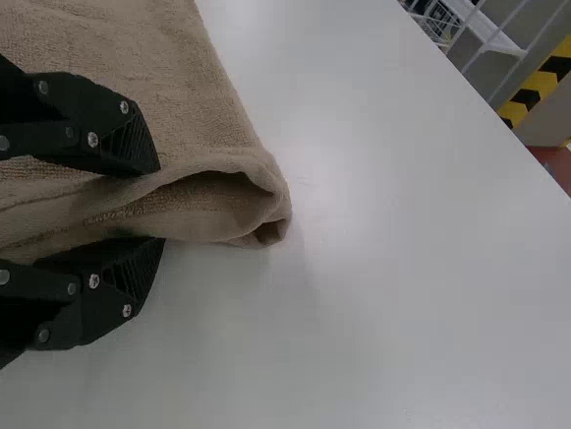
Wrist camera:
Input: Tell me how far into the scene the towel seen at (210, 197) sits, measured from the camera. Report lengths in m.
Output: 0.198
Input: Tell me the distance between the surface at (537, 72) and the towel seen at (210, 197). Report lengths in m.
Output: 2.210
Input: The surface at (169, 202) vs the surface at (537, 72): is the first one nearer the camera? Yes or no?
Output: Yes
Input: Which is nearer in depth, the surface at (310, 358) or the surface at (87, 380)?
Output: surface at (87, 380)
Input: Depth of the surface at (12, 344) from the viewer? Report lengths in m.
Output: 0.109
